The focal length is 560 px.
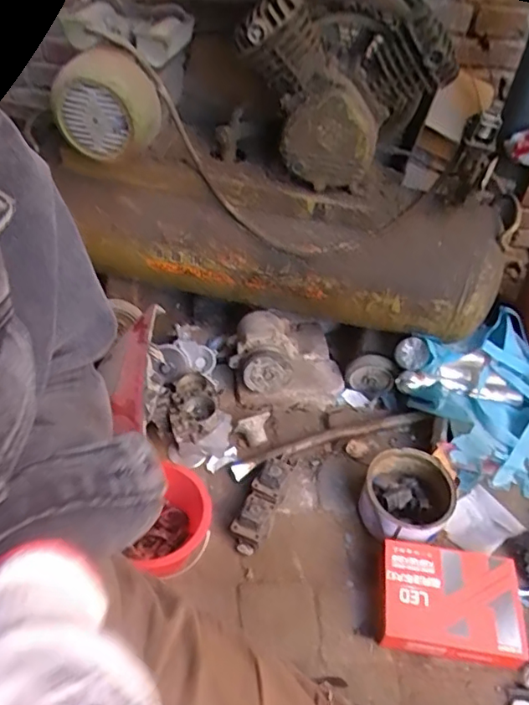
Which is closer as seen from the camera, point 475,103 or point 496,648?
point 496,648

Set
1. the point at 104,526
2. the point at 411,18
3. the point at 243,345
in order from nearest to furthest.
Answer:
the point at 104,526 < the point at 411,18 < the point at 243,345

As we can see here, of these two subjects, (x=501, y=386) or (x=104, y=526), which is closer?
(x=104, y=526)

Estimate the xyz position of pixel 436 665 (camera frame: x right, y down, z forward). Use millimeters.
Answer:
(259, 471, 844)

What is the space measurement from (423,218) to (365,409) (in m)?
0.416

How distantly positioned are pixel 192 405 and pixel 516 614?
629 mm

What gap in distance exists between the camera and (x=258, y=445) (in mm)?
1088

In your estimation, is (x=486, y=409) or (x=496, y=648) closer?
(x=496, y=648)

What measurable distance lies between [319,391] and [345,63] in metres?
0.607

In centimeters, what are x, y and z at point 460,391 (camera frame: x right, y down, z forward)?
(39.7, 7.9, 113.3)

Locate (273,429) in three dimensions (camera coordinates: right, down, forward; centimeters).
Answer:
(1.8, 15.4, 113.0)

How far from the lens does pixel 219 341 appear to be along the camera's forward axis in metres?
1.224

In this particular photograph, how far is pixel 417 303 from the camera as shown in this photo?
40.48 inches

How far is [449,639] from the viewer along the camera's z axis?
2.707 feet

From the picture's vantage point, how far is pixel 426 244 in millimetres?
995

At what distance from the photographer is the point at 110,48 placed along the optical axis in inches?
34.43

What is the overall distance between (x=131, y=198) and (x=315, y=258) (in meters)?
0.351

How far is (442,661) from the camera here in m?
0.847

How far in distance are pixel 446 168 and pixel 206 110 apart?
18.27 inches

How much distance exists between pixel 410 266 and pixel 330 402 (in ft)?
1.060

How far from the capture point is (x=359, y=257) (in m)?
0.999

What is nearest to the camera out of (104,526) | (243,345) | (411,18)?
(104,526)

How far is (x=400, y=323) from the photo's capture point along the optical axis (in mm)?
1069
